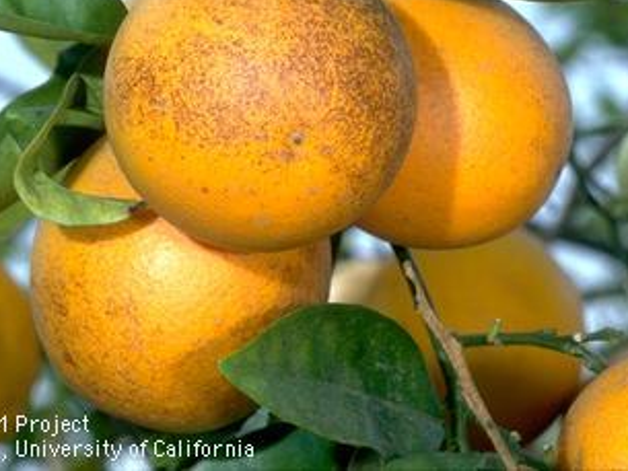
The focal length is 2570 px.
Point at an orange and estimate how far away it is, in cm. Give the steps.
Location: (258, 97)
Opposite edges: (106, 73), (410, 126)
Apparent size = sqrt((410 - 106)^2 + (126 - 73)^2) = 309 px
Physical size ≈ 7.3 cm
Depth = focal length * physical size / apparent size = 2570 * 7.3 / 309 = 60.7 cm
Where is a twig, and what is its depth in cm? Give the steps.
Location: (548, 342)
Opposite edges: (460, 336), (620, 338)
Apparent size = sqrt((620 - 460)^2 + (338 - 336)^2) = 160 px
Physical size ≈ 4.3 cm
Depth = focal length * physical size / apparent size = 2570 * 4.3 / 160 = 69.1 cm
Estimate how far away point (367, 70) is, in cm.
61.1
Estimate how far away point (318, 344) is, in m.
0.65
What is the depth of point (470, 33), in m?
0.67
